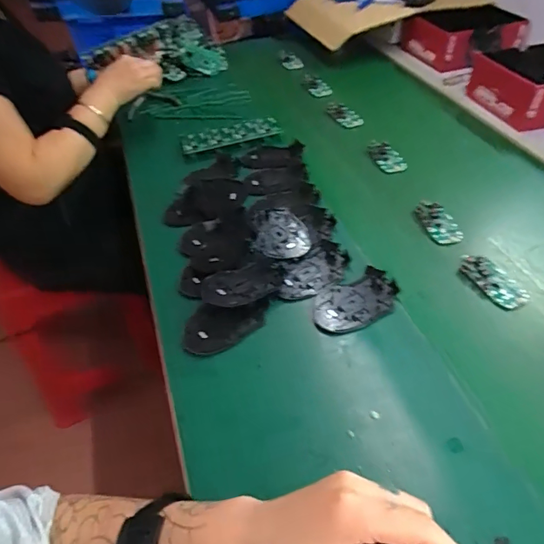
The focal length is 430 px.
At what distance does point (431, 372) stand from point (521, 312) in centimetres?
15.9

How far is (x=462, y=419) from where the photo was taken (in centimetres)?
42.6

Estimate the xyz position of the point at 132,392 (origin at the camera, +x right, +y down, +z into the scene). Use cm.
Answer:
(-41.3, 35.7, 129.6)

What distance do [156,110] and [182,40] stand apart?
25.7cm

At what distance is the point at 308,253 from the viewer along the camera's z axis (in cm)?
60.8

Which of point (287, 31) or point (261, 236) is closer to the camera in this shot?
point (261, 236)

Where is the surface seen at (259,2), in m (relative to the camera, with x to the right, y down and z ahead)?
(-0.037, -0.857, 1.368)

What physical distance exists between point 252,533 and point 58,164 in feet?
2.284

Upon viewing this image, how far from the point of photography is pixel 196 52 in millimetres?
1091

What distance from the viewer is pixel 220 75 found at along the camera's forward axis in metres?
1.093

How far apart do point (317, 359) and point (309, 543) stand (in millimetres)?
255

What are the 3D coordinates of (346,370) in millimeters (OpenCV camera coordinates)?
(85, 111, 481)

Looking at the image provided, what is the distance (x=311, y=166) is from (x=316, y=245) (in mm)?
215

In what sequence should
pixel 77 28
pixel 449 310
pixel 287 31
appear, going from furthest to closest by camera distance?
pixel 77 28 > pixel 287 31 > pixel 449 310

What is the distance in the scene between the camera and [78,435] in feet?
4.309

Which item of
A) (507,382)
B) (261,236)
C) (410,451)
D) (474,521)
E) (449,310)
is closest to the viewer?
(474,521)

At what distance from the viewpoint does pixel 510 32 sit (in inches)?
39.41

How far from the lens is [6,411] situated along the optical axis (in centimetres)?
134.5

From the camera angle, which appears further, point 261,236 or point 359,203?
point 359,203

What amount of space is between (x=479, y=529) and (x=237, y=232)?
0.461 metres

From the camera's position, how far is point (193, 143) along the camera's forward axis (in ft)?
2.770

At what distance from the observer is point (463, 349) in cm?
48.3
